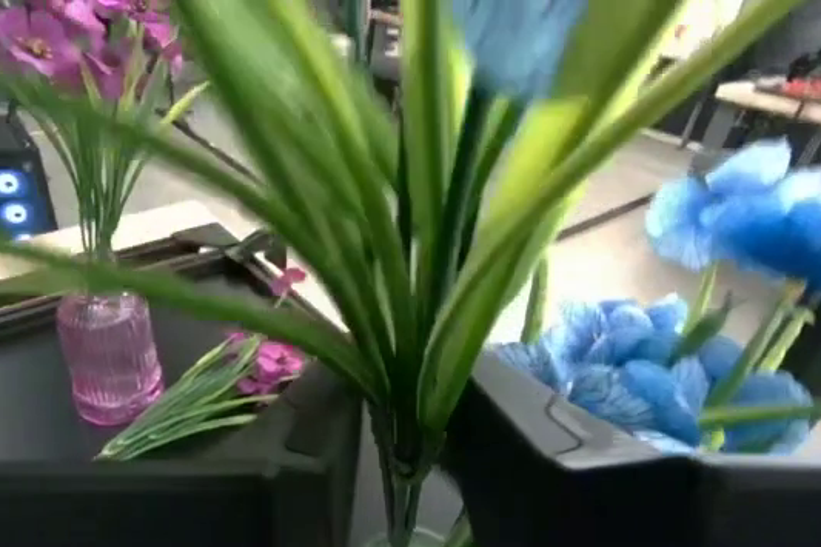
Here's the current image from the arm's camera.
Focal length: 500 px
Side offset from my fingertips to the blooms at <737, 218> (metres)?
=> right: 0.064 m
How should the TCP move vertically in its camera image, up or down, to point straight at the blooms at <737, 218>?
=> up
